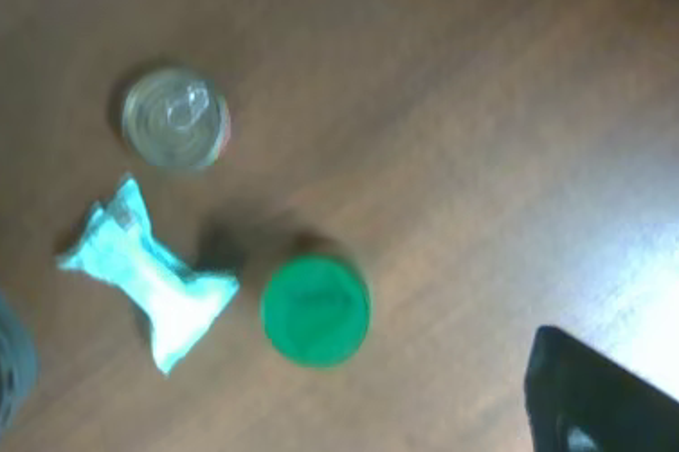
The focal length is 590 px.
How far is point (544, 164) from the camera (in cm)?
40.7
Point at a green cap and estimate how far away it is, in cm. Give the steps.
Position in the image: (314, 303)
Edge pixels: (316, 256), (316, 366)
Size in pixels = 366 − 256 = 110 px
Actual size ≈ 6.5 cm
Depth = focal length × actual size ÷ size in pixels = 590 × 6.5 ÷ 110 = 34.9 cm
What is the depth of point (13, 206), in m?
0.483
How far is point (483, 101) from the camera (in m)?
0.417
